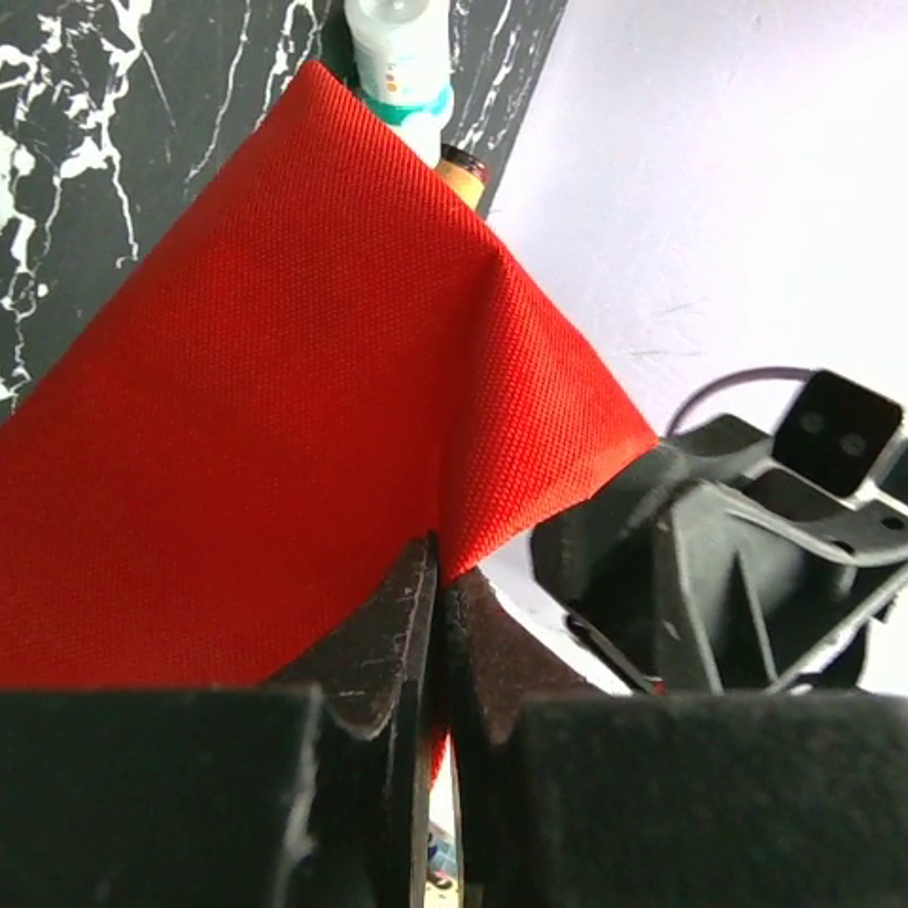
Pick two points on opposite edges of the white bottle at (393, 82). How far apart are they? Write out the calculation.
Real size ≈ 4.1 cm
Opposite edges: (361, 84), (448, 80)
Size in pixels = √((448 − 361)² + (84 − 80)²) = 87 px
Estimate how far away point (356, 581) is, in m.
0.154
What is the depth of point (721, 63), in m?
0.638
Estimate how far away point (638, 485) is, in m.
0.225
